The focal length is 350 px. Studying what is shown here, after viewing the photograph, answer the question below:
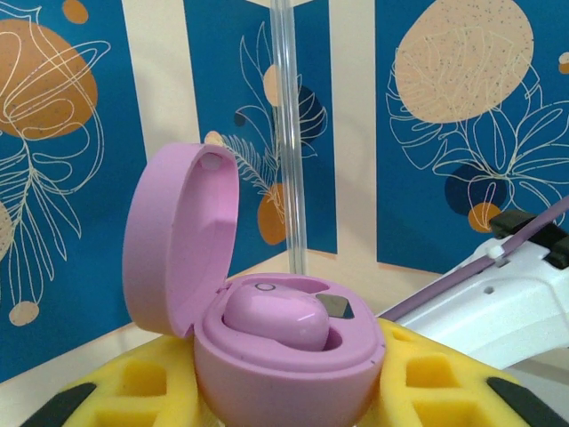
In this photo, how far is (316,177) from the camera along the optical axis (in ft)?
2.985

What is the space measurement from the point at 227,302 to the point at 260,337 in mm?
13

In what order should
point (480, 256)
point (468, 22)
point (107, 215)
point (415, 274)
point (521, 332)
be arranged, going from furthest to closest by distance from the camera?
point (415, 274) → point (468, 22) → point (107, 215) → point (480, 256) → point (521, 332)

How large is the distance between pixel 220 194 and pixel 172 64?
658mm

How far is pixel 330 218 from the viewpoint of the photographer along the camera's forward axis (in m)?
0.910

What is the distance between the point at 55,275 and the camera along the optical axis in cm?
53.6

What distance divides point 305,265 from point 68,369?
601mm

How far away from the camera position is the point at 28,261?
0.507 metres

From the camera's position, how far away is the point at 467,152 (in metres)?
0.673

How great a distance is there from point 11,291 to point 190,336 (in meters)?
0.567

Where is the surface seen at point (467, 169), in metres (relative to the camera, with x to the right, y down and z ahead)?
(0.356, -0.085, 0.679)

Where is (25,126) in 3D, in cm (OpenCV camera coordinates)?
(-36.9, -12.2, 49.1)

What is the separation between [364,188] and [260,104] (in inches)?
12.70

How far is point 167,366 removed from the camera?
6.5 cm

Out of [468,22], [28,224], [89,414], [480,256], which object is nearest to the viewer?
[89,414]

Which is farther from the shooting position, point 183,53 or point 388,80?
point 388,80

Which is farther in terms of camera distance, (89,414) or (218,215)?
(218,215)

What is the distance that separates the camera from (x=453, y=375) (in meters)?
0.063

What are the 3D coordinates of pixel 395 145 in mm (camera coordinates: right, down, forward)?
(240, -147, 762)

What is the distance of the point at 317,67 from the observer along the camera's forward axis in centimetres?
83.9

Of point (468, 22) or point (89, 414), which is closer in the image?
point (89, 414)

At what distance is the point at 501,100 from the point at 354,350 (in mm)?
712

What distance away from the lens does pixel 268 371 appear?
2.18 inches
